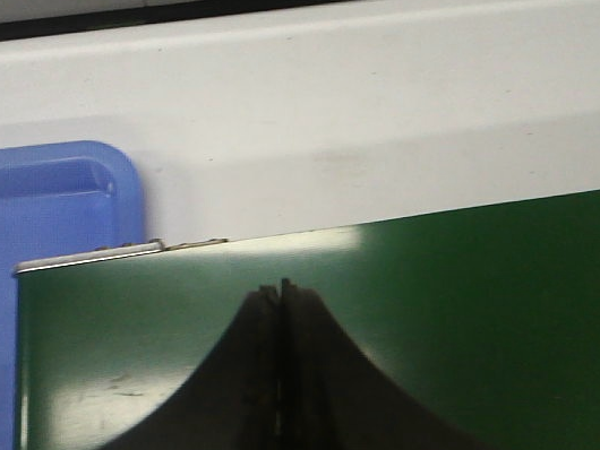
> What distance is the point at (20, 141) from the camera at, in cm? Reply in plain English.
The camera is 36.9 centimeters from the point at (20, 141).
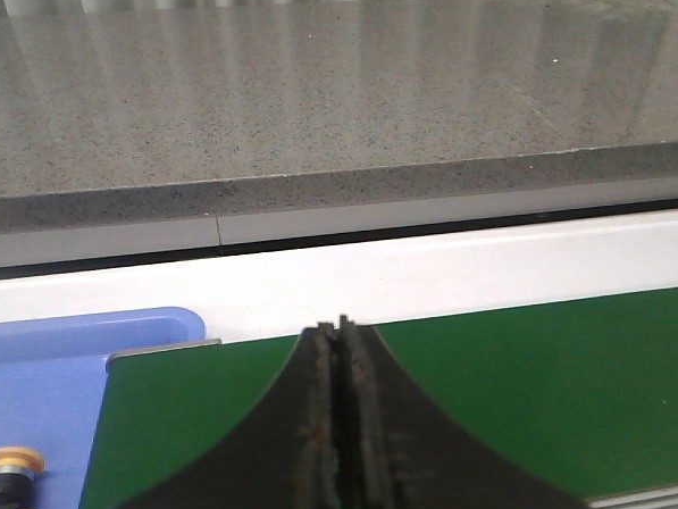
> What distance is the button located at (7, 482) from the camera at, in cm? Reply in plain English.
The camera is 35.9 centimeters from the button located at (7, 482).
